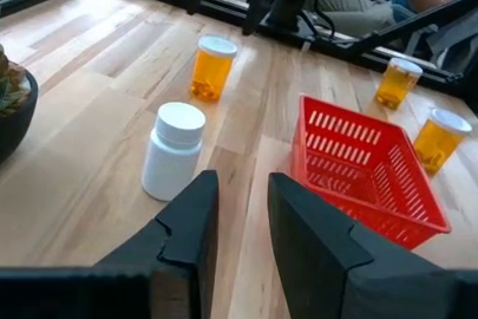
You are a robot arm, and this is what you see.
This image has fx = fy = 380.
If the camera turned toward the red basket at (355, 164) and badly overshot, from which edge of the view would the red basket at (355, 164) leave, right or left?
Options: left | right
left
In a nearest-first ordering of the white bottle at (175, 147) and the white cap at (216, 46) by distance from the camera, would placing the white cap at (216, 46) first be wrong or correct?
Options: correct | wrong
wrong
